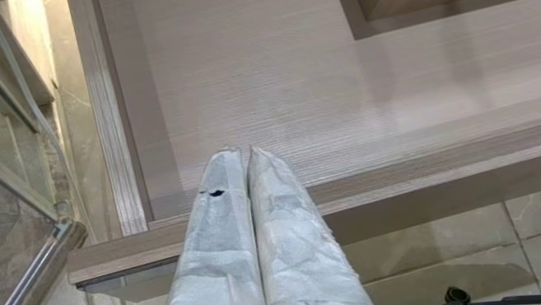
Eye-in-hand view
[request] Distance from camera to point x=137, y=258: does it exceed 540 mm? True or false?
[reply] false
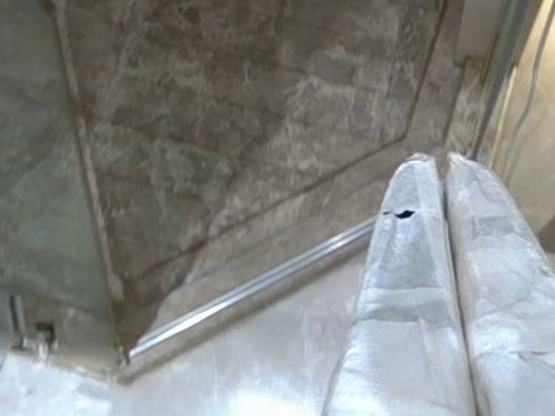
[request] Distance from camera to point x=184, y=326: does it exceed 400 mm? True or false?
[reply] true
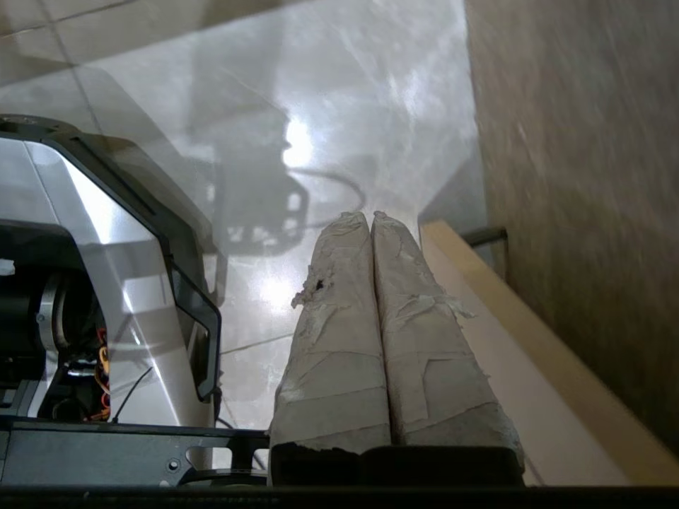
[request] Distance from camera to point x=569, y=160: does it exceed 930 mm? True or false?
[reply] false
